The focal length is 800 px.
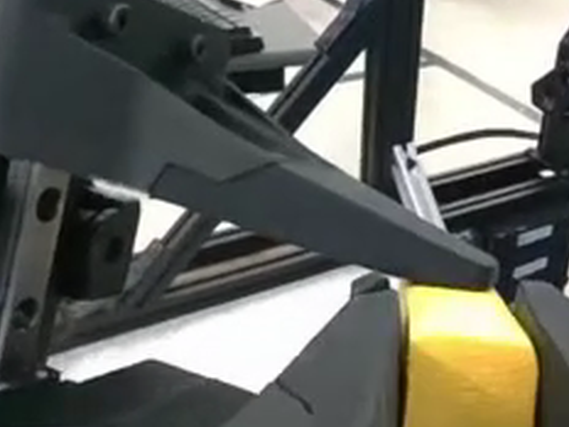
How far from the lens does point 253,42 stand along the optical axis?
2.985 ft

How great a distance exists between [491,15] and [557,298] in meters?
3.704

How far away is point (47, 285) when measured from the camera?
0.147m

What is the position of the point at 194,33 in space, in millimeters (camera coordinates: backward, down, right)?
(-134, -30, -14)

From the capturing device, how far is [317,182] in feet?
0.373

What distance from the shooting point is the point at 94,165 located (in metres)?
0.117

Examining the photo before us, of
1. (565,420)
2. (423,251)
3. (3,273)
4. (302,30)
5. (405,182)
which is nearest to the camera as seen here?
(565,420)

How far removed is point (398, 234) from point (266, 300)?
0.529 metres

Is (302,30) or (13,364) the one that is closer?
(13,364)

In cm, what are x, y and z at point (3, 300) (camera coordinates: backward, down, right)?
(-13.7, 1.4, -4.5)

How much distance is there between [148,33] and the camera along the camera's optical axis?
125mm

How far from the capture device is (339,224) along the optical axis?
11.4 centimetres

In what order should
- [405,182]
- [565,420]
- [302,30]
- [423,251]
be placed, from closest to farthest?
1. [565,420]
2. [423,251]
3. [405,182]
4. [302,30]

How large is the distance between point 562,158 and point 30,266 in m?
0.683

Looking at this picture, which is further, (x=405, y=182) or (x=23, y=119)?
(x=405, y=182)

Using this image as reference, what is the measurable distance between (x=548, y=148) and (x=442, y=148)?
13.2 cm

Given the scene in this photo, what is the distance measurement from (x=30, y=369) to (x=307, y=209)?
0.059m

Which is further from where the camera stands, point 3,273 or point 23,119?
point 3,273

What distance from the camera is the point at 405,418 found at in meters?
0.085

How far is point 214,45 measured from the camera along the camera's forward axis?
0.137 metres

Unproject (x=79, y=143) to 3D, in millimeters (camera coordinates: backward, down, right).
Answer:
(-116, -10, -28)

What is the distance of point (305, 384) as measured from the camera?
2.99 inches

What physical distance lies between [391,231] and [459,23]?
3.528 metres
